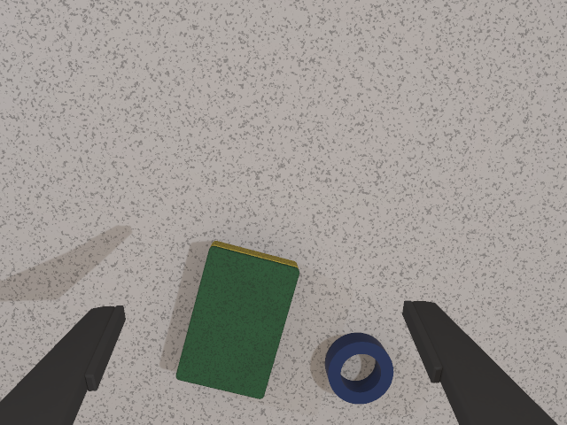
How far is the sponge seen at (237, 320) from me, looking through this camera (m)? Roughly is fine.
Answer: 0.35 meters or so.
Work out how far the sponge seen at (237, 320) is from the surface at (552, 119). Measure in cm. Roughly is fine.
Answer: It comes to 29 centimeters.
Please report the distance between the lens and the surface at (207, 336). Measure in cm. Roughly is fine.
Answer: Around 35 centimeters.
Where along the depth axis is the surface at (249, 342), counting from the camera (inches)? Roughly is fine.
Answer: Depth: 14 inches.
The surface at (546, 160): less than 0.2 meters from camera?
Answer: nope
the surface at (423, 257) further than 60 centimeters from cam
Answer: nope
